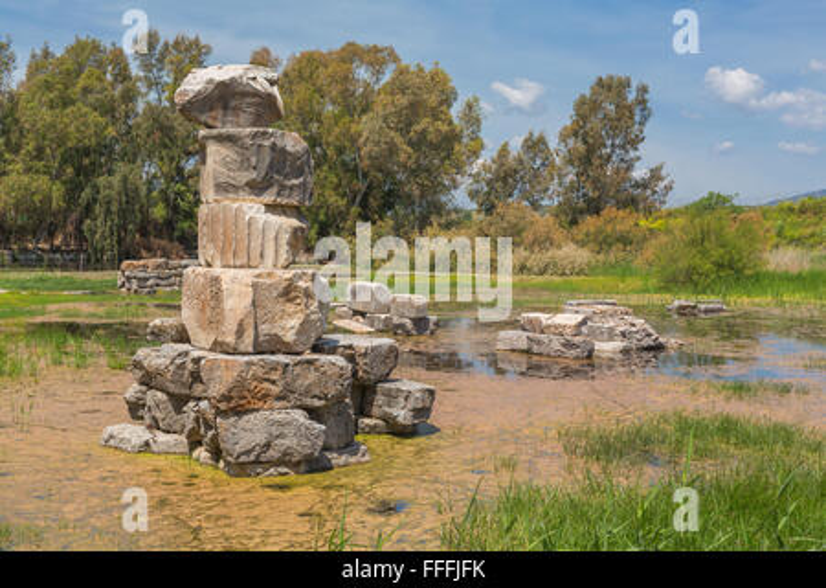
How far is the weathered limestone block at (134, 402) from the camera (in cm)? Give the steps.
Opposite edges: (137, 383), (132, 419)
Real size: about 35.2 cm
Apparent size = sqrt((137 - 132)^2 + (419 - 383)^2) = 36 px
Focal length: about 750 px
Depth = focal length * real size / apparent size = 750 * 35.2 / 36 = 733.3 cm
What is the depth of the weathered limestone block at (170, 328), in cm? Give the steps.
Opposite edges: (145, 330), (186, 330)
Real size: about 38.1 cm
Apparent size = 186 - 145 = 41 px
Depth = focal length * real size / apparent size = 750 * 38.1 / 41 = 697.0 cm
